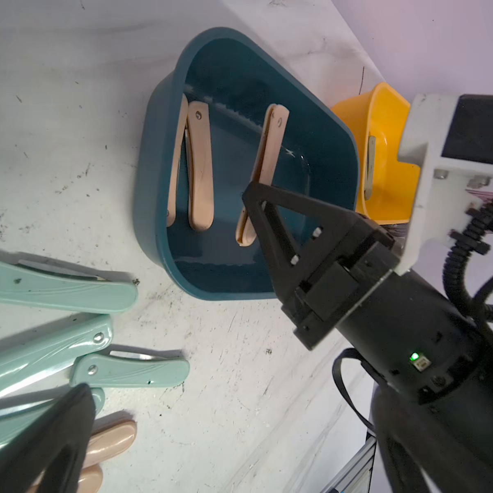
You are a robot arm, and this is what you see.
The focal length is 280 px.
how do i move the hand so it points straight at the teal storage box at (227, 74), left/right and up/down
0.7 centimeters left, then 10.0 centimeters up
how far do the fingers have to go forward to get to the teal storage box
about 18.2 centimeters
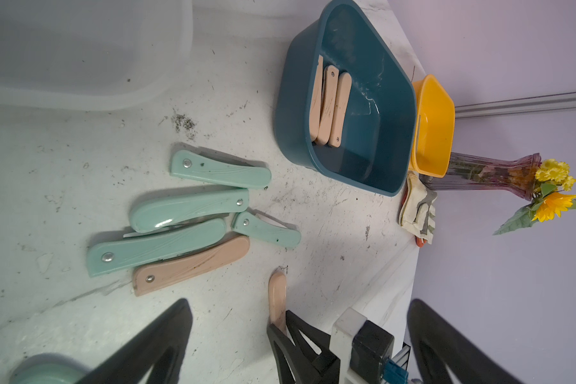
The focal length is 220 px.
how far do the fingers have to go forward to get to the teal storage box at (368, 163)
about 29.9 centimeters
